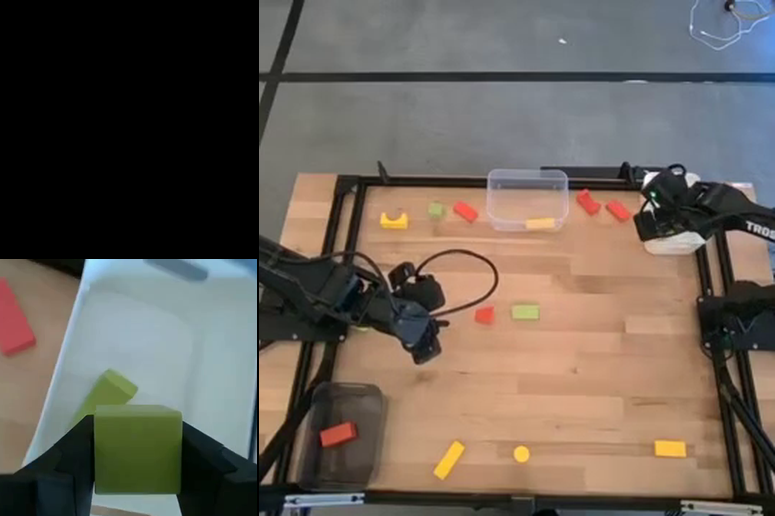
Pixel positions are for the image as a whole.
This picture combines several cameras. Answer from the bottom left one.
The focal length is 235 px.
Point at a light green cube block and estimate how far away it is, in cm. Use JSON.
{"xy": [137, 447], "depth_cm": 8.2}
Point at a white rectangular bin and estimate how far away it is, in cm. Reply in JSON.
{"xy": [166, 354], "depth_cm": 23.3}
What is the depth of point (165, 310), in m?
0.234
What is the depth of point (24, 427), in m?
0.202
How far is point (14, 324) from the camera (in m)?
0.202
